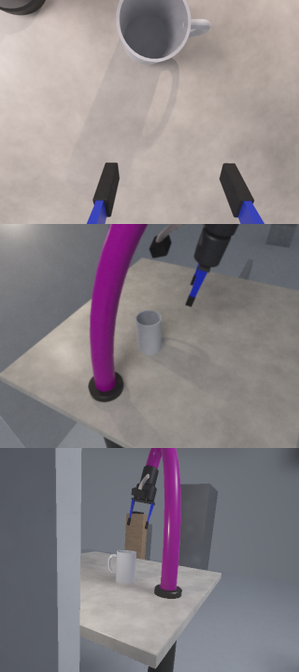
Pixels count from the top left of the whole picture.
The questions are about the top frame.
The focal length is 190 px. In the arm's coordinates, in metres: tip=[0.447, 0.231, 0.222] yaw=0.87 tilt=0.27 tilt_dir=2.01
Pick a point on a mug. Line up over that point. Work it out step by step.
Mug: pixel (155, 24)
Going straight down, the gripper lands at: (147, 111)
Error right in the picture: about 0.011 m
Error up in the picture: about 0.131 m
Picture right, in the arm's axes = (cos(yaw), sin(yaw)) = (cos(0.87), sin(0.87)) = (0.645, 0.764)
Picture up, in the arm's axes = (-sin(yaw), cos(yaw)) = (-0.764, 0.645)
Move = error right * picture right + error up * picture up = 0.011 * (0.645, 0.764) + 0.131 * (-0.764, 0.645) = (-0.093, 0.093) m
New position = tip + move = (0.447, 0.231) + (-0.093, 0.093) = (0.354, 0.324) m
Distance to move = sqrt((-0.093)^2 + 0.093^2) = 0.132 m
Lined up to begin with (within 0.02 m)? 0.132 >= 0.02, so no
